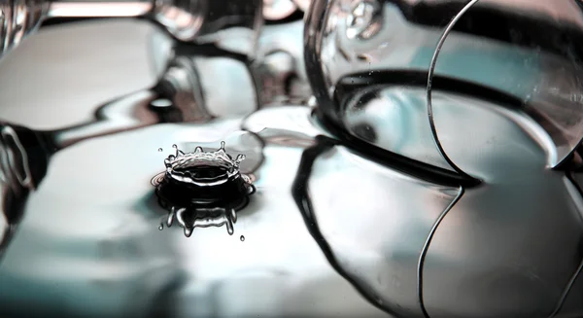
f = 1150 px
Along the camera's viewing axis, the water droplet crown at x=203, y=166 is 274 mm out.
